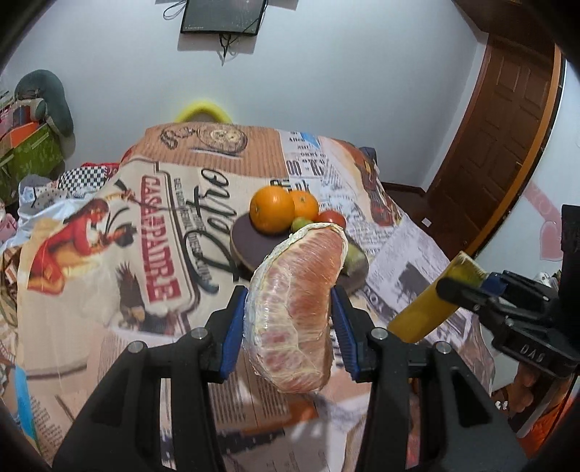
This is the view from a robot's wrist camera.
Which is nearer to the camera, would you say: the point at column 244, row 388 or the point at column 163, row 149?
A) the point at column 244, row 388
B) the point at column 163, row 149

A)

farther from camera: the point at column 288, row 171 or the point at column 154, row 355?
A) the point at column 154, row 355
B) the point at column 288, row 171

B)

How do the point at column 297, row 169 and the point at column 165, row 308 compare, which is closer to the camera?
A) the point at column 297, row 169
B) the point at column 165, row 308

B)

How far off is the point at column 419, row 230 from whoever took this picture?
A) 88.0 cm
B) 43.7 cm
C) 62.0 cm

B)

